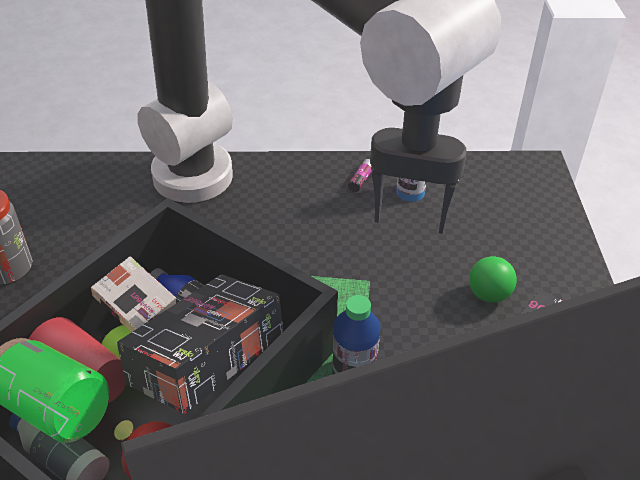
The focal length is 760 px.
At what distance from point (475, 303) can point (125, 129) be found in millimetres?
1735

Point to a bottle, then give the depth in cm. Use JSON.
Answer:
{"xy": [355, 335], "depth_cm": 93.5}

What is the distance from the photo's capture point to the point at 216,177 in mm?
1263

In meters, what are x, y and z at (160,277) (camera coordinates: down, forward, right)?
(0.052, 1.068, -0.223)

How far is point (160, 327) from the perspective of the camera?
0.879 m

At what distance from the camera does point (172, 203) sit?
1085 mm

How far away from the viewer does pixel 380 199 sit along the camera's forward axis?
96.6cm

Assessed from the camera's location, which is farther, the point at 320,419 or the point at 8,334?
the point at 8,334

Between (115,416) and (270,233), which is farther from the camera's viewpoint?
(270,233)

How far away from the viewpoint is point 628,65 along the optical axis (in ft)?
9.388

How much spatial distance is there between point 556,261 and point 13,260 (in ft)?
2.666

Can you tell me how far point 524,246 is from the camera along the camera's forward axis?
3.941 feet

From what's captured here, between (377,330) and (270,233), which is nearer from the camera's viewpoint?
(377,330)

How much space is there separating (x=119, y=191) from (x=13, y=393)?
523 mm

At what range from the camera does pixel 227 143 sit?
2.490m

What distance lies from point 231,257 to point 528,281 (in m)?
0.447

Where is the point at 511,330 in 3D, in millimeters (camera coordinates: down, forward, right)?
(52, 439, 110)

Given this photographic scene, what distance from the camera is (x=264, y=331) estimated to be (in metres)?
0.920
